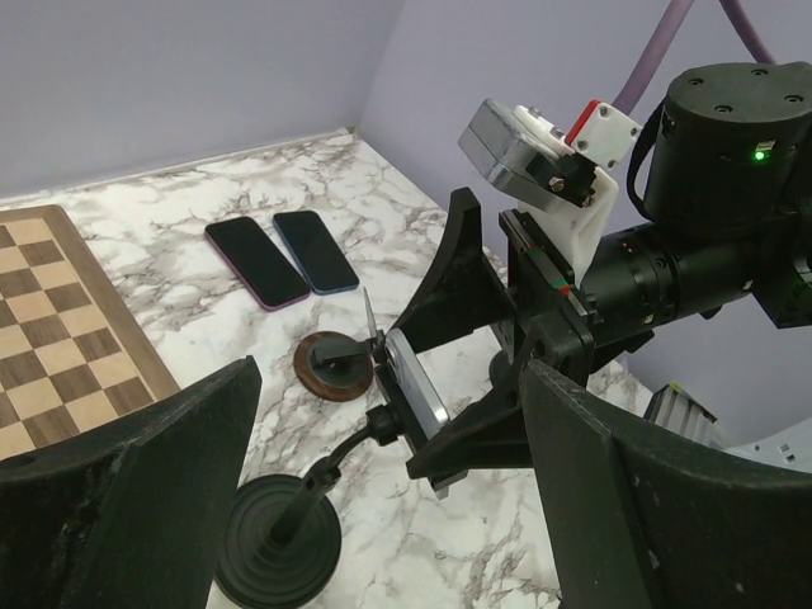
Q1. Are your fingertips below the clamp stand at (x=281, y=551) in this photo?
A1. no

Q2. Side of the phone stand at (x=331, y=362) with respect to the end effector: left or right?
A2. left

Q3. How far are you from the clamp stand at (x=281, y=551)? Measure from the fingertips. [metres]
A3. 0.336

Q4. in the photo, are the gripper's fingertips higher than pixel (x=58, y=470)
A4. yes

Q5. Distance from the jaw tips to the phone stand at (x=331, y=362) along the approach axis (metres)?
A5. 0.229

